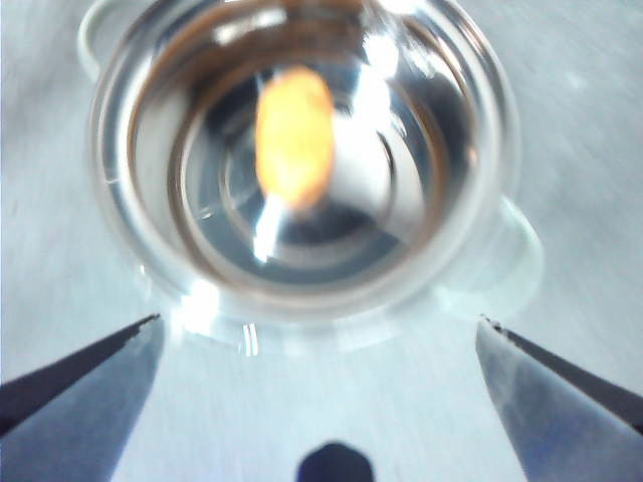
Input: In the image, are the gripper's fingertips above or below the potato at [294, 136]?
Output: below
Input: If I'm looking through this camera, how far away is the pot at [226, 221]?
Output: roughly 341 mm
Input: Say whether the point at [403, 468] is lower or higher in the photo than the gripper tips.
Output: lower
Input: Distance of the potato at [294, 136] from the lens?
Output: roughly 281 mm
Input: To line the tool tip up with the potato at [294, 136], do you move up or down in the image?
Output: up
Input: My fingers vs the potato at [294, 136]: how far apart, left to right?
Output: left 21 mm
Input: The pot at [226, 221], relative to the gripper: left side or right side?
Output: left
